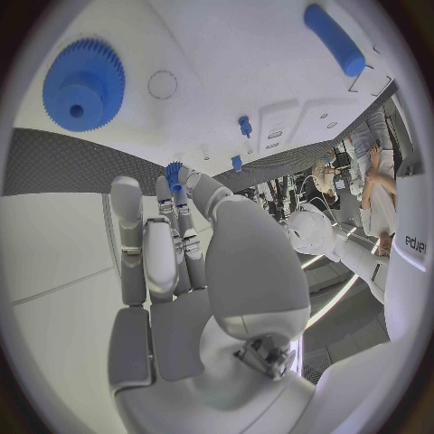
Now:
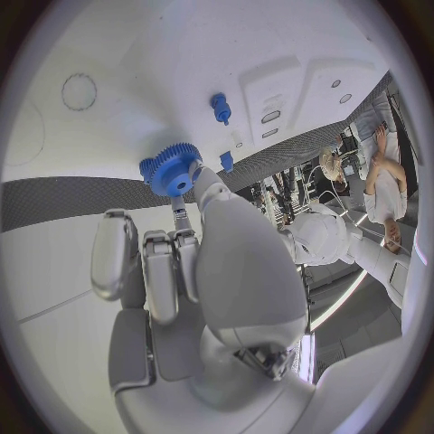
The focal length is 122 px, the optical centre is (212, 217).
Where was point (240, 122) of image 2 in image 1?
[253, 136]
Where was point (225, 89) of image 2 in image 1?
[250, 114]
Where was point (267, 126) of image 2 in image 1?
[271, 140]
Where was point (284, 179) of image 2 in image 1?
[277, 186]
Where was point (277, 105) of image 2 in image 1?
[280, 128]
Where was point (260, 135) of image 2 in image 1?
[265, 146]
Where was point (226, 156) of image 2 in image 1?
[236, 159]
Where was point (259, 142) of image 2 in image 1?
[263, 151]
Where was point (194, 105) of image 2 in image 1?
[228, 120]
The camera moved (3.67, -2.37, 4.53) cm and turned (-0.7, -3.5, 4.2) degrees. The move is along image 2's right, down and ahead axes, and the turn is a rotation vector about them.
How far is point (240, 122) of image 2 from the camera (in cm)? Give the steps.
In image 1: (253, 136)
Lens distortion: too large to triangulate
Depth by eye ≈ 12.8 cm
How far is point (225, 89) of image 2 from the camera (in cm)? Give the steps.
In image 1: (250, 114)
Lens distortion: too large to triangulate
Depth by eye ≈ 8.0 cm
